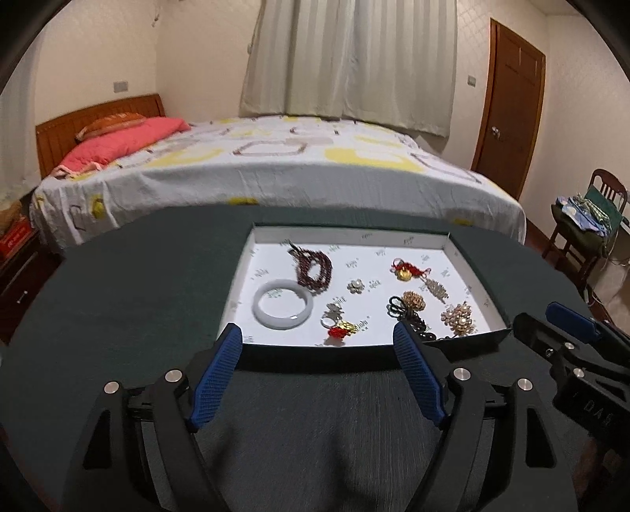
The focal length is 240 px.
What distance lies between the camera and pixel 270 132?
3.056ft

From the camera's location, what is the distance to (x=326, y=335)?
0.244 m

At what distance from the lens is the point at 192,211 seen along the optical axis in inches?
19.18

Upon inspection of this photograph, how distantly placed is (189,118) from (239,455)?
7.425 ft

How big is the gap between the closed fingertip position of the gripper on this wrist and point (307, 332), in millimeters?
122

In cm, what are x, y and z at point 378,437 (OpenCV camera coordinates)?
(5.1, 14.7, 16.1)

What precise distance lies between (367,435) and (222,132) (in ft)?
4.160

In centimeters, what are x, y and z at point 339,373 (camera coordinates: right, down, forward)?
(2.0, 10.3, 21.1)

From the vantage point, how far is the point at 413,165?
58.1 cm

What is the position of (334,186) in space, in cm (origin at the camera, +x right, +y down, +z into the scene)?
(3.9, -17.6, 53.2)

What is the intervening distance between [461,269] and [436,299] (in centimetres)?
8.7

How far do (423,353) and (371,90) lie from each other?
6.239 feet

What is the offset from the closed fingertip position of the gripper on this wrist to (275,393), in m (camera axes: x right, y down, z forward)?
(-0.038, 0.081, 0.060)

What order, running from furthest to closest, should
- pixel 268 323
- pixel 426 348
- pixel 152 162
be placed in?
pixel 152 162 > pixel 268 323 > pixel 426 348

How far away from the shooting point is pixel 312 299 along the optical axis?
0.903 ft

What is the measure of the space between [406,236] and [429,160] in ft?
1.721

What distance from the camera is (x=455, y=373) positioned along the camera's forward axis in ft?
0.227

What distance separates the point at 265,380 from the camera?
200mm

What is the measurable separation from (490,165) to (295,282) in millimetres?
2378

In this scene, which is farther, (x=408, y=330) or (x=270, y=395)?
(x=270, y=395)

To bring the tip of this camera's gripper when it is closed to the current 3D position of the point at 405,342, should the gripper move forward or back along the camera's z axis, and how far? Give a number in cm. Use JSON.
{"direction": "back", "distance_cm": 3.2}

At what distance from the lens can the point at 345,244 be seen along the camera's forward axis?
0.375m

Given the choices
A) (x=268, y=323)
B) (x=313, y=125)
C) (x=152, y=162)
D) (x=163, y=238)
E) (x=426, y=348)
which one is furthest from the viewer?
(x=313, y=125)

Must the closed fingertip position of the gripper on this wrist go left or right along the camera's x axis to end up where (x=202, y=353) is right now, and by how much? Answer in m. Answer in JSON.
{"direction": "left", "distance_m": 0.046}

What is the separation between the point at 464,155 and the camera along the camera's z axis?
1.726 meters

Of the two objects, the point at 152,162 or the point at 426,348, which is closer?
the point at 426,348

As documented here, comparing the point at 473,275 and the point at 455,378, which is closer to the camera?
the point at 455,378
